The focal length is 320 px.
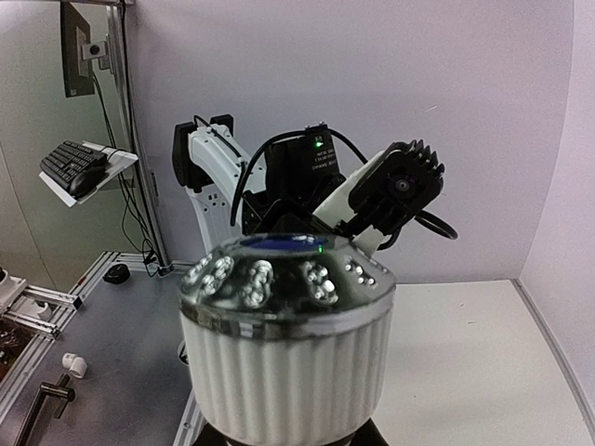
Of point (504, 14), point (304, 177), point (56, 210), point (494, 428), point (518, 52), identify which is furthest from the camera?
point (56, 210)

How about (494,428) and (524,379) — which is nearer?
(494,428)

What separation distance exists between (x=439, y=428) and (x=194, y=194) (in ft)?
1.980

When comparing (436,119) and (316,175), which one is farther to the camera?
(436,119)

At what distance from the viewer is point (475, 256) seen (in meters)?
0.786

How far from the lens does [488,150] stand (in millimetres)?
648

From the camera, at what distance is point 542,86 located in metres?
0.551

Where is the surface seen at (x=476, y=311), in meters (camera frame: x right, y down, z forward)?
(0.466, 0.220, 0.692)

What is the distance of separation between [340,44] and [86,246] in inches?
58.66

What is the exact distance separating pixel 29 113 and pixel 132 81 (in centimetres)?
95.7

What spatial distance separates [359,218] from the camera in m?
0.190

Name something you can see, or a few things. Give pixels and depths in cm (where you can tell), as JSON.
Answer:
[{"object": "keyboard", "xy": [75, 167]}, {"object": "knob", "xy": [286, 353], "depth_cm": 5.4}]

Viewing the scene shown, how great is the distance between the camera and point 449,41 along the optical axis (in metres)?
0.545

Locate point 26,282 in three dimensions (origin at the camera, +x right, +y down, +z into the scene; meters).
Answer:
(-0.859, 0.189, 0.785)

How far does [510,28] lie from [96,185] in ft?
3.264

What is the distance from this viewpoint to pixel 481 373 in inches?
21.10

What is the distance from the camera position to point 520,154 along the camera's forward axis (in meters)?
0.641

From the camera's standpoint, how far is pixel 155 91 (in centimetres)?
65.6
